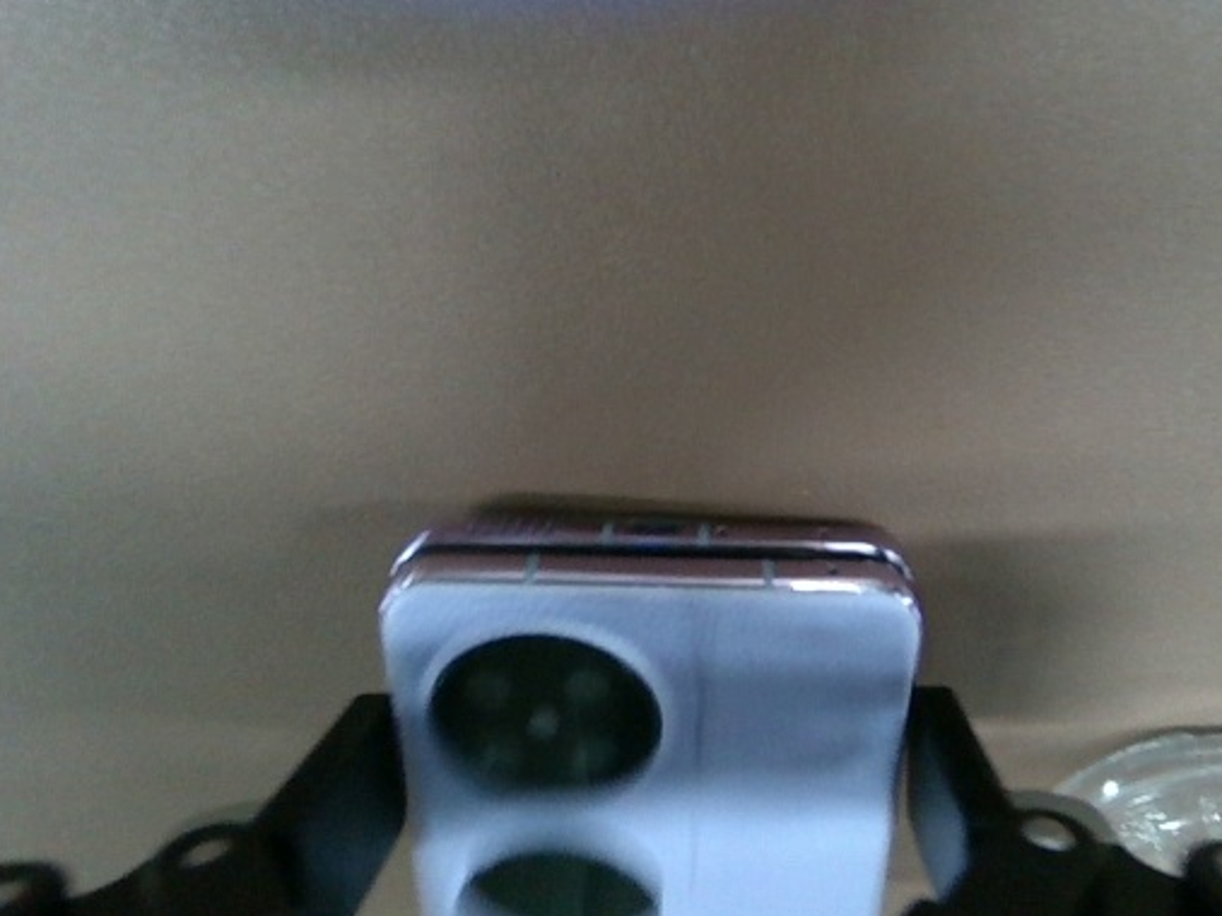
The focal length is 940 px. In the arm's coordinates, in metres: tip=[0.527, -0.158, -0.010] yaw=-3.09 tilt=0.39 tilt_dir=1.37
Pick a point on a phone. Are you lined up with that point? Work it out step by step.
Phone: at (649, 705)
Going straight down, the gripper lands at: (655, 712)
Offset right in the image ≈ 0.003 m
Offset up in the image ≈ 0.029 m
Image right, in the arm's axes = (cos(yaw), sin(yaw)) = (cos(-3.09), sin(-3.09)) = (-0.999, -0.052)
Image up, in the arm's axes = (-sin(yaw), cos(yaw)) = (0.052, -0.999)
Move = offset right * image right + offset up * image up = 0.003 * (-0.999, -0.052) + 0.029 * (0.052, -0.999) = (-0.001, -0.029) m
New position = tip + move = (0.527, -0.158) + (-0.001, -0.029) = (0.526, -0.187) m
Distance to move = sqrt((-0.001)^2 + (-0.029)^2) = 0.029 m
Lined up (within 0.02 m)? 0.029 >= 0.02, so no
